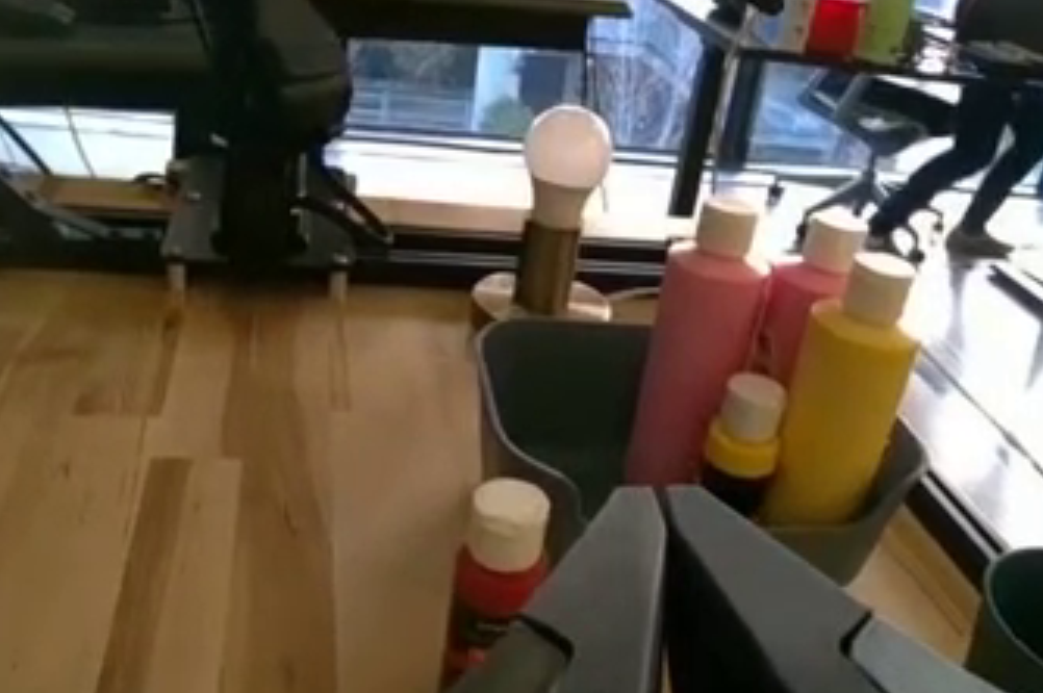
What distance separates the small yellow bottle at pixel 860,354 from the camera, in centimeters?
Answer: 43
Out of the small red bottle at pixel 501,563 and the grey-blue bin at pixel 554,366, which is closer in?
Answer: small red bottle
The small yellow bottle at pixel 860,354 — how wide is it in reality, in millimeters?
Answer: 47
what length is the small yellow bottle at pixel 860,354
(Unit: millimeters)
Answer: 126
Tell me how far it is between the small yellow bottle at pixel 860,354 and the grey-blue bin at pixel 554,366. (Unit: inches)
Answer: 7
